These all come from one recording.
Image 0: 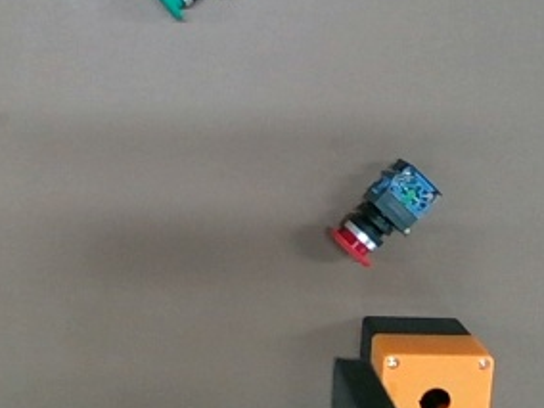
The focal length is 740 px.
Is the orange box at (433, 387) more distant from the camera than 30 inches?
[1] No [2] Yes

1

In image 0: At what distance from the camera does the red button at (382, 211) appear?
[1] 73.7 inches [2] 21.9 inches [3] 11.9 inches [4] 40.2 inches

2

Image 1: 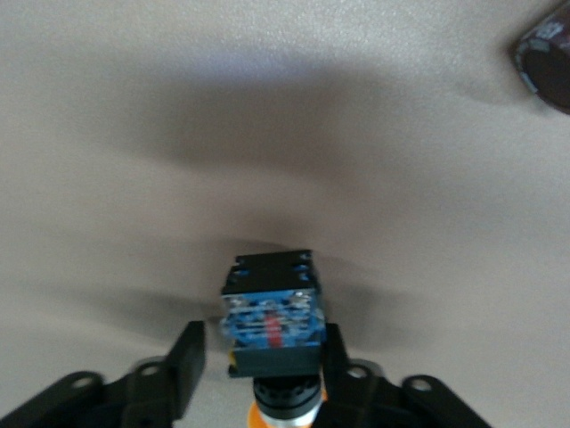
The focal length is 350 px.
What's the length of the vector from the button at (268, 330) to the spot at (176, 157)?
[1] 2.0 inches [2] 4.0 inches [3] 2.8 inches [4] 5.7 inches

3

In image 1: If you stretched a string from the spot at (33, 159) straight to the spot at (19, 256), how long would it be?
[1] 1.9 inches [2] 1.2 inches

1

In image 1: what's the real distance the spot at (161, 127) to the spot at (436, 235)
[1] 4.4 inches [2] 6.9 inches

1

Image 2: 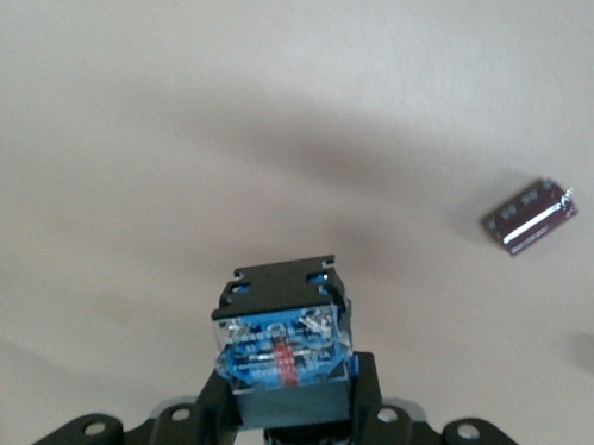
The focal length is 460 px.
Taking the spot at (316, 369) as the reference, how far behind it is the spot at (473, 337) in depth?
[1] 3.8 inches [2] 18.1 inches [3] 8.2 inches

3

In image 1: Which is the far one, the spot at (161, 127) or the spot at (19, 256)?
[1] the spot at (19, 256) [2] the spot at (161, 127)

1

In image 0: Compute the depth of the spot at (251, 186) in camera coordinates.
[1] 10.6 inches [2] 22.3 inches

2

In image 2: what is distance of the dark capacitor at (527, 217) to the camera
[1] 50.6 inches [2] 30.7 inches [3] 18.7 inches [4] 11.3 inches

4

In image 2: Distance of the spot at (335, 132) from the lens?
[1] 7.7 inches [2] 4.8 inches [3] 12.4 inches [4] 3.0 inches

3

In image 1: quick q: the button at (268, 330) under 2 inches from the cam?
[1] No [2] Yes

1

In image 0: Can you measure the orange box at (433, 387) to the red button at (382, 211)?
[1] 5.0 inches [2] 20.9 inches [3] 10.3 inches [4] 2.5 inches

1

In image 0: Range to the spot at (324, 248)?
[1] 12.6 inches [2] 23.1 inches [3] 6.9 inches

2

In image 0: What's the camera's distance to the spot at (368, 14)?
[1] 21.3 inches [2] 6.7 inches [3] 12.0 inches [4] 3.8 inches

1

